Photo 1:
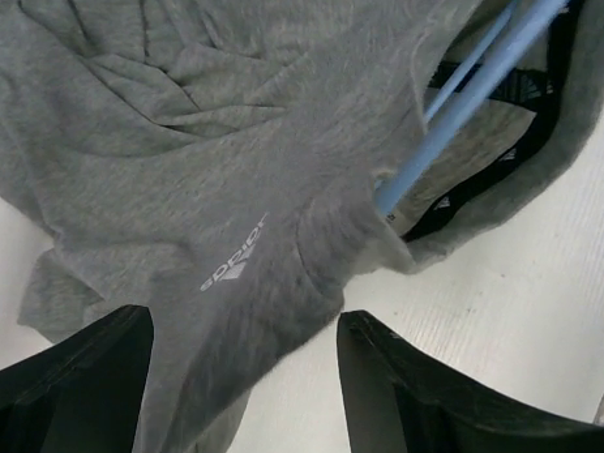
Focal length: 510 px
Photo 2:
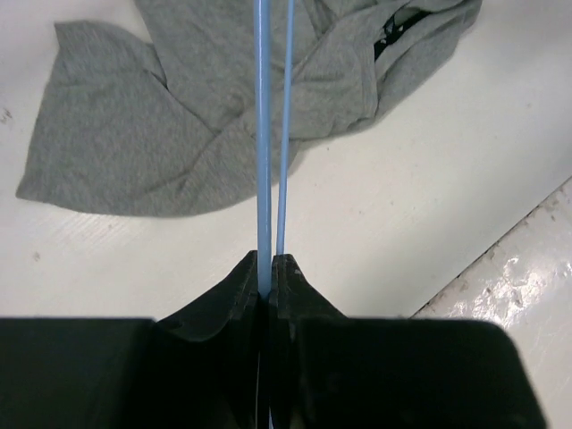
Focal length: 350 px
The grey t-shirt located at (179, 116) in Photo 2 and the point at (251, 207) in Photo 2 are 4 inches apart.
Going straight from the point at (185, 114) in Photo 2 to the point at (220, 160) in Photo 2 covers 2 inches.
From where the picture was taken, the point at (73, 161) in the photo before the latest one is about 13 inches away.
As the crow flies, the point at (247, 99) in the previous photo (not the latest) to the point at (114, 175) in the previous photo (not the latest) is 4 inches.
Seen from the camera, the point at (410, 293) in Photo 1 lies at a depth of 15 inches.
